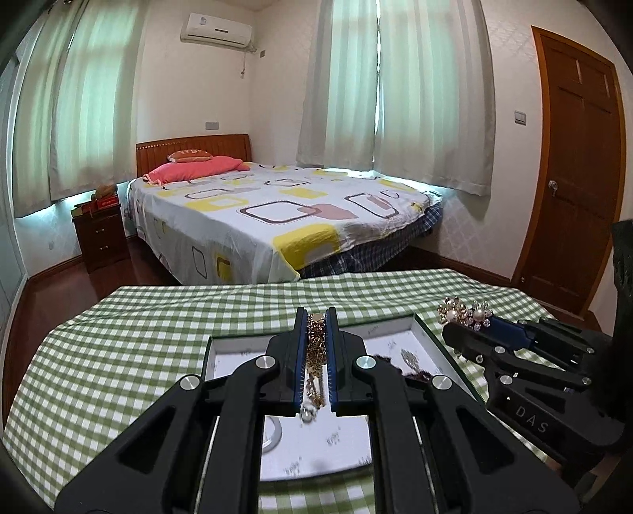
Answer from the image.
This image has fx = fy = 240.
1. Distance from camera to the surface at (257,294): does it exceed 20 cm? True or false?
true
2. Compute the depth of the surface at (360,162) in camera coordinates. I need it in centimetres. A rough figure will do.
173
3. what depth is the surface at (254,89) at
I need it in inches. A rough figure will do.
90
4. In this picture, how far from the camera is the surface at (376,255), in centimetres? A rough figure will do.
93
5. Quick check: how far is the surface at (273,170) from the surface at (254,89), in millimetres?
1311
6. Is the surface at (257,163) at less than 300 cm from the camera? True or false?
true
